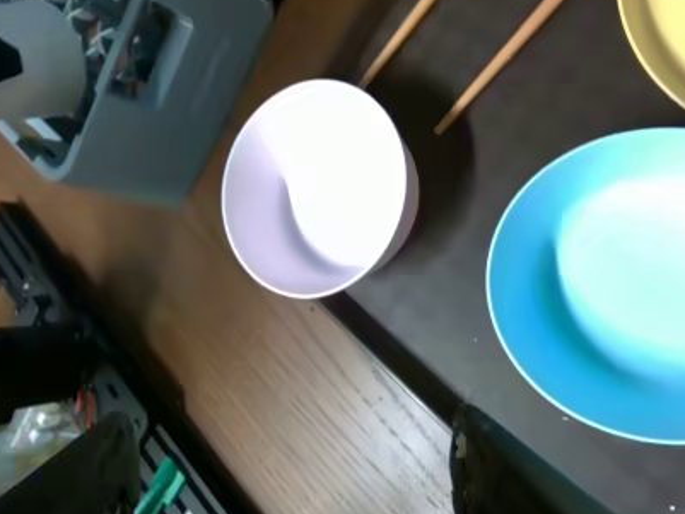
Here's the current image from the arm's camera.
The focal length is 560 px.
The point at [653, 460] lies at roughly twenty-six centimetres from the camera.
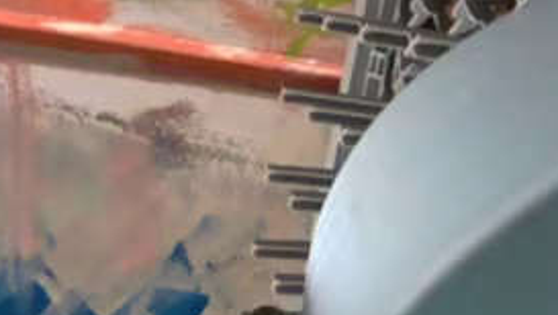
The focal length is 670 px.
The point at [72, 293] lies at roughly fifty-eight centimetres from the camera.
